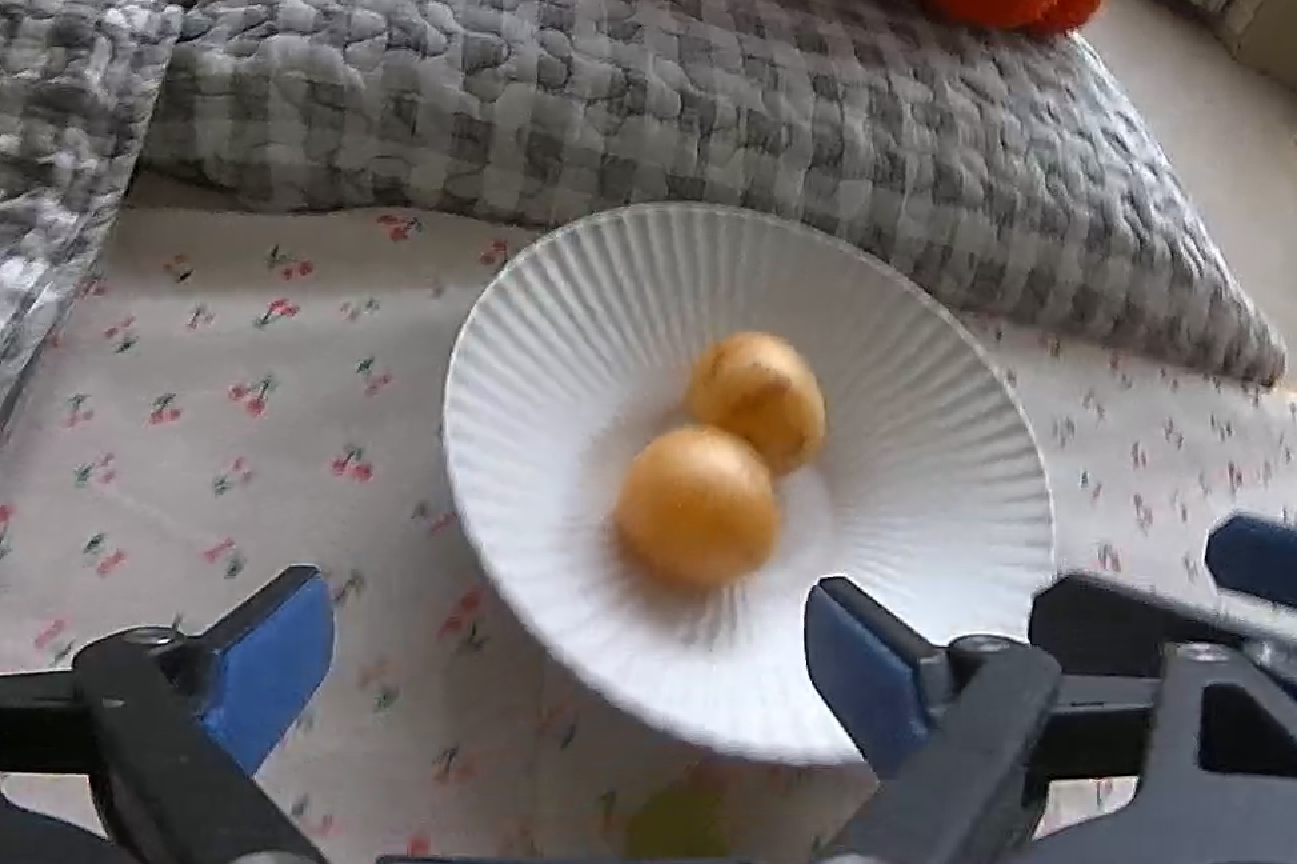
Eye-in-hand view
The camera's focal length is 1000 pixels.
Could you tell me the width of the brown fruit at pixel (699,511)? Answer in mm.

approx. 49 mm

How far does the camera sit from the cherry-print cloth? Answer in mm.

approx. 322 mm

Between the brown fruit at pixel (699,511) and the grey checked quilt at pixel (416,36), which is further from where the shot was taken?

the grey checked quilt

